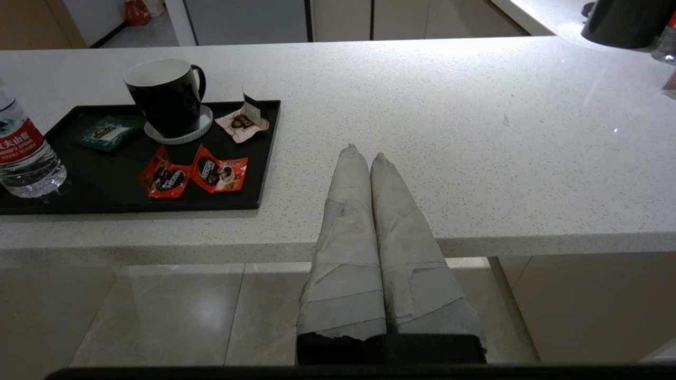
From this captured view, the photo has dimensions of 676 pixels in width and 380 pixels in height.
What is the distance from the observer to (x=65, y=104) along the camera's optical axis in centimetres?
56.2

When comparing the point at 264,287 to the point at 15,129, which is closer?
the point at 15,129

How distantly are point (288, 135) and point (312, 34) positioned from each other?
1.432m

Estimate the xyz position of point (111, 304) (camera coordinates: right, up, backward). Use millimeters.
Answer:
(-820, -404, -1209)

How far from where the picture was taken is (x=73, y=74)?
637mm

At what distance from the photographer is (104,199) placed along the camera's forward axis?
0.408 metres

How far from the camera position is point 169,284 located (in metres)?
1.253

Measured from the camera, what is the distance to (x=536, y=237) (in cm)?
36.8

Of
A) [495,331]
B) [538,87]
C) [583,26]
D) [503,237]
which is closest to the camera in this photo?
[503,237]

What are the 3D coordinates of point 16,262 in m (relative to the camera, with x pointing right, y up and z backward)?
(-0.362, -0.079, -0.377)

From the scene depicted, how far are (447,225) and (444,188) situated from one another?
5.9 cm

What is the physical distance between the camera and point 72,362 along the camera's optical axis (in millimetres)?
1087

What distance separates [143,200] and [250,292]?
89.9 centimetres

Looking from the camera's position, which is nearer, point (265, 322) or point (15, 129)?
point (15, 129)

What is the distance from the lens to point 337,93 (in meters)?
0.581

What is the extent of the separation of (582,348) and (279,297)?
909 millimetres

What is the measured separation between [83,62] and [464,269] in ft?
4.203

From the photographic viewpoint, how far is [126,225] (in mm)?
381

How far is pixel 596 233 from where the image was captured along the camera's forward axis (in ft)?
1.204

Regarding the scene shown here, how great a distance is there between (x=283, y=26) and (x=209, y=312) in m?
1.353

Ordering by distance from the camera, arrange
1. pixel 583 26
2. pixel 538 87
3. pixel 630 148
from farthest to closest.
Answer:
1. pixel 583 26
2. pixel 538 87
3. pixel 630 148

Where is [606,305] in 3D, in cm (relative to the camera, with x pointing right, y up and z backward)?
(60.8, -26.0, -76.5)

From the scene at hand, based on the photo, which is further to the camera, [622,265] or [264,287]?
[264,287]
